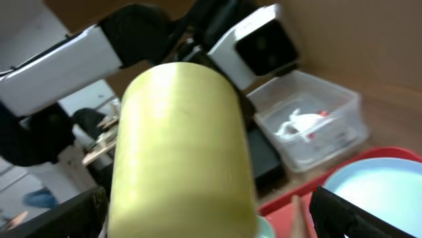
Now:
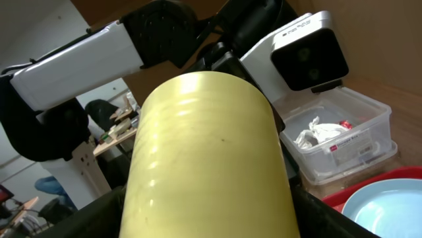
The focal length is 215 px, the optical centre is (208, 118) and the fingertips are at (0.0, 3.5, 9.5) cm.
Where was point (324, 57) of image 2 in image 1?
[276, 46]
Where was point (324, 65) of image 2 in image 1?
[278, 51]
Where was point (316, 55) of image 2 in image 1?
[271, 43]
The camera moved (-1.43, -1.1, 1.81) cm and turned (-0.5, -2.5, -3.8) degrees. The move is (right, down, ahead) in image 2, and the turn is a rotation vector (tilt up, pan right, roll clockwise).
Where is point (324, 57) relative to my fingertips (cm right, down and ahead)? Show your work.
In image 1: (276, 46)
Lens distortion: small
Corrected for the turn = (276, 46) rotated by (0.5, 2.5, 3.8) degrees = (291, 48)
Parallax in x = 291 - 324 = -33 px
Pixels from centre = 291 - 208 = 83 px
Depth = (focal length * move right - pixels from centre * move ahead) / parallax = (215 * (-1.43) - 83 * 1.81) / (-33) = (-307.45 - 150.23) / (-33) = -457.68 / (-33) = 13.9 cm
Right of the camera = (x - centre x) * depth / focal length = (324 - 208) * 13.9 / 215 = 7.5 cm
Down from the camera = (y - centre y) * depth / focal length = (57 - 118) * 13.9 / 215 = -3.9 cm
Offset = (right, down, depth) - fingertips = (7.5, -3.9, 13.9) - (0.0, 3.5, 9.5) = (7.5, -7.4, 4.4) cm
Is that point where the fingertips would close? no
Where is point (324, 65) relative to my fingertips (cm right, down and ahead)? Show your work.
In image 1: (278, 51)
Lens distortion: small
Corrected for the turn = (278, 51) rotated by (0.5, 2.5, 3.8) degrees = (293, 53)
Parallax in x = 293 - 324 = -31 px
Pixels from centre = 293 - 208 = 85 px
Depth = (focal length * move right - pixels from centre * move ahead) / parallax = (215 * (-1.43) - 85 * 1.81) / (-31) = (-307.45 - 153.85) / (-31) = -461.3 / (-31) = 14.9 cm
Right of the camera = (x - centre x) * depth / focal length = (324 - 208) * 14.9 / 215 = 8.0 cm
Down from the camera = (y - centre y) * depth / focal length = (65 - 118) * 14.9 / 215 = -3.7 cm
Offset = (right, down, depth) - fingertips = (8.0, -3.7, 14.9) - (0.0, 3.5, 9.5) = (8.0, -7.2, 5.4) cm
Is that point where the fingertips would close? no
